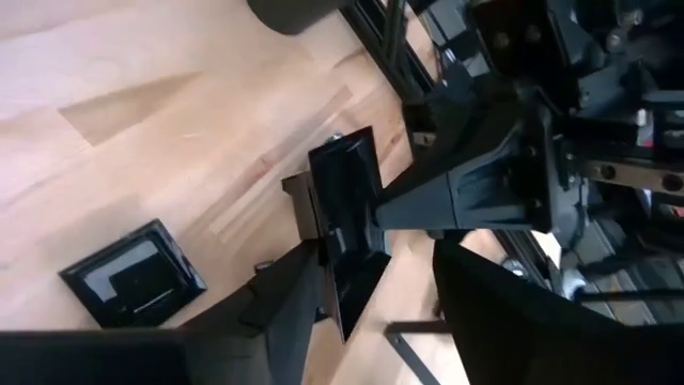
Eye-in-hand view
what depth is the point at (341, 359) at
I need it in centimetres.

Approximately 32.1 centimetres

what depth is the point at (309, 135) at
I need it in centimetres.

Approximately 37.1 centimetres

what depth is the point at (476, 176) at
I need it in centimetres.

Approximately 14.8 centimetres

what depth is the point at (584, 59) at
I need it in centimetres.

Approximately 15.2 centimetres

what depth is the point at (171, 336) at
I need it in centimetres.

Approximately 3.5 centimetres

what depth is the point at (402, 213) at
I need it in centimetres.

Approximately 14.1 centimetres

